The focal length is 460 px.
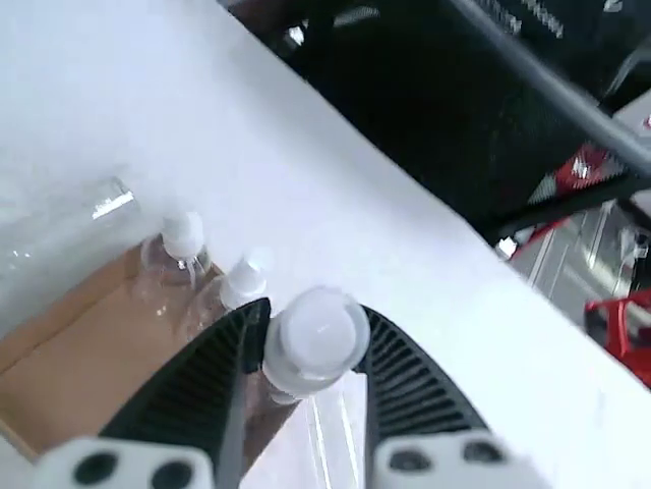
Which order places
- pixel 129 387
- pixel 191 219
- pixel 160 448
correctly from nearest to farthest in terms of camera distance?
pixel 160 448
pixel 191 219
pixel 129 387

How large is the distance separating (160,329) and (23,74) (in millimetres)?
247

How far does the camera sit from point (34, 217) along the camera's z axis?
33.7cm

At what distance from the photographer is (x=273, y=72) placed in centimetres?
50.8

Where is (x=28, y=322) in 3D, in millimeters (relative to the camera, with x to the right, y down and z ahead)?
(-183, 46, 276)

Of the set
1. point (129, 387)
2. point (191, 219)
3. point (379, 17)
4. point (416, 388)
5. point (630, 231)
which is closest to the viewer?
point (416, 388)

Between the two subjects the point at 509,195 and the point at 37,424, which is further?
the point at 509,195

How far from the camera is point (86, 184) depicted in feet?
1.194

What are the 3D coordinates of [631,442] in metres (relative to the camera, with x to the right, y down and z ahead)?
(0.310, 0.206, 0.478)

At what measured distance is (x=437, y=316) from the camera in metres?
0.450

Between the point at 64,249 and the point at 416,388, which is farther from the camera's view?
the point at 64,249

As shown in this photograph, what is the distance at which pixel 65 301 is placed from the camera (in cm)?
29.1

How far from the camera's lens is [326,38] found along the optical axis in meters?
0.617

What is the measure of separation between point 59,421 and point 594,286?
5.628ft

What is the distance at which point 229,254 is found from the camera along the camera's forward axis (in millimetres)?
388

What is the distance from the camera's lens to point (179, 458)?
7.2 cm

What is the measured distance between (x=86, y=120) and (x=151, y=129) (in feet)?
0.165

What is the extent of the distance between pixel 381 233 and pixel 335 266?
0.071 meters

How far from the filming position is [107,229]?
0.355m

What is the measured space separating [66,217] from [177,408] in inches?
12.31

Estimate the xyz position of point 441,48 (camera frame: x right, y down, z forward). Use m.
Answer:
(0.109, -0.199, 0.467)

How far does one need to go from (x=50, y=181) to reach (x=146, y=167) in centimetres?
7.2

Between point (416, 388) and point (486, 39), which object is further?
point (486, 39)
